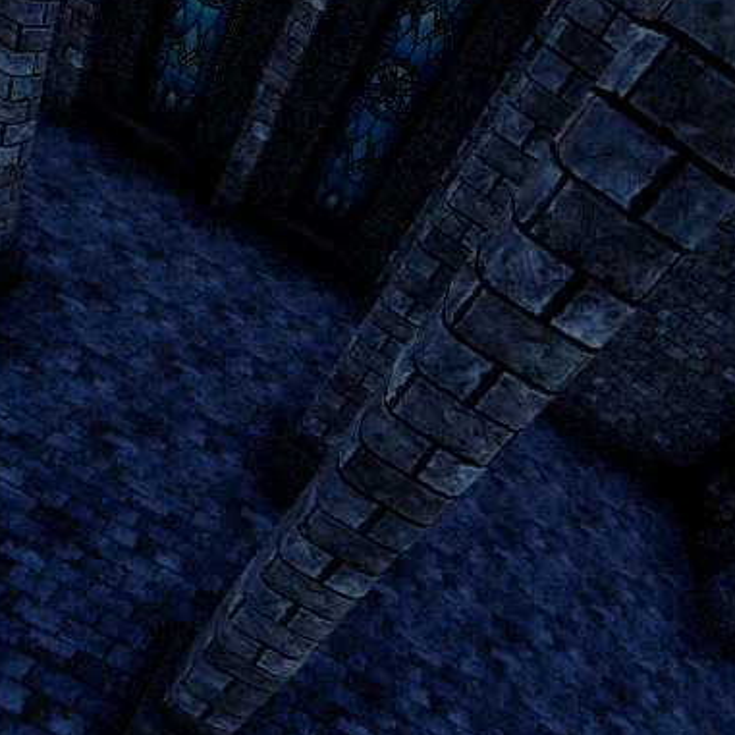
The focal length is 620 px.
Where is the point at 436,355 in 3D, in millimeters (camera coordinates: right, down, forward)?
(242, -34, 2213)

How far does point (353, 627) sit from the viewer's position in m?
5.66

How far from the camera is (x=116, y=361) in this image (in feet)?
21.9

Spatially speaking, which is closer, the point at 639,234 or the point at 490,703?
the point at 639,234

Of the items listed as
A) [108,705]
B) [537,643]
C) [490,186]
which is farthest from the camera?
[537,643]

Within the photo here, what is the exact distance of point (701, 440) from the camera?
10.9 meters

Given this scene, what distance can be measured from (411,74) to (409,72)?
0.13 ft

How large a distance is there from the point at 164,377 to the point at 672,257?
5.92 metres

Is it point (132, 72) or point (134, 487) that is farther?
point (132, 72)

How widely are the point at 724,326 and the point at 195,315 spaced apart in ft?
26.3

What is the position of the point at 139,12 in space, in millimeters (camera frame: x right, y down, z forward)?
(-3380, -5199, 9349)

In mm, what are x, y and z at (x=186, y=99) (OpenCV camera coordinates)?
(-2941, -4278, 10135)

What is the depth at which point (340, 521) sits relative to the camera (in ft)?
8.72

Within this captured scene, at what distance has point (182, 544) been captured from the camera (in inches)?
212

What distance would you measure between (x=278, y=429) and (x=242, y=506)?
1343mm

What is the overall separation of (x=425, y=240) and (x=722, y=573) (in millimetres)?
7277

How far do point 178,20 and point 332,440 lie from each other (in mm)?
7298

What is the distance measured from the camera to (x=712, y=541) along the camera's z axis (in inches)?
390

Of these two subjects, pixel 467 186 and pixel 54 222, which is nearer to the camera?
pixel 467 186

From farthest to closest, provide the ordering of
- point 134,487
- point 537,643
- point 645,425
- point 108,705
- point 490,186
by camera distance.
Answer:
point 645,425
point 537,643
point 134,487
point 490,186
point 108,705

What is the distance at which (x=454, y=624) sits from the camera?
634 cm

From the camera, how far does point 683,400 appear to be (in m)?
10.6

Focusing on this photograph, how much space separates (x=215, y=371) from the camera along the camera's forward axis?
7.40m
